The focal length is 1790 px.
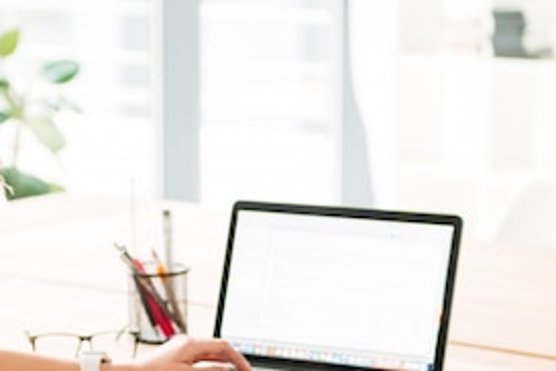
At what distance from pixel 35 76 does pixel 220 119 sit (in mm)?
1381

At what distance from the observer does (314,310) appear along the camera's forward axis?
2291 mm

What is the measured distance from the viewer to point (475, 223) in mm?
5822

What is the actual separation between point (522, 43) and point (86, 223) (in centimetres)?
254

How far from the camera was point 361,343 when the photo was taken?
2.26 m

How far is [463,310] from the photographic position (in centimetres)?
270

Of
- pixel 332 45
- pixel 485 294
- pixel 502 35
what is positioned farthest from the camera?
pixel 332 45

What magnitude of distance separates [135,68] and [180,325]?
3.47m

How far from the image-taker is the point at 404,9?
592 centimetres

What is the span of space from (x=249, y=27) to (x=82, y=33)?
0.78 metres

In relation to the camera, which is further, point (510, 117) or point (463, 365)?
point (510, 117)

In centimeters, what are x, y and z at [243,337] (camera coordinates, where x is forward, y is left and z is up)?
(232, 4, -20)

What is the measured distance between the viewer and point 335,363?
2.26 metres

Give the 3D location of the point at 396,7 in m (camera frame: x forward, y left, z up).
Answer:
(5.88, -0.38, 0.58)

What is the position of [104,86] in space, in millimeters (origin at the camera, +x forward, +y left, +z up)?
(5874, 568, 325)

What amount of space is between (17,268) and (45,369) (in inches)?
30.4

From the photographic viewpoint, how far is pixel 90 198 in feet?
11.8

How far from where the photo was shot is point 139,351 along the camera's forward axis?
2422mm

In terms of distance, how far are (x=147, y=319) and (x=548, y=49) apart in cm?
344

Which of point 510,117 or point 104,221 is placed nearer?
point 104,221

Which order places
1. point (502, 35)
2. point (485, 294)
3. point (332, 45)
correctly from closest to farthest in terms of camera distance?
point (485, 294) < point (502, 35) < point (332, 45)

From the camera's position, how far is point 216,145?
252 inches

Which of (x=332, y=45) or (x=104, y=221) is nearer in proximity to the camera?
(x=104, y=221)
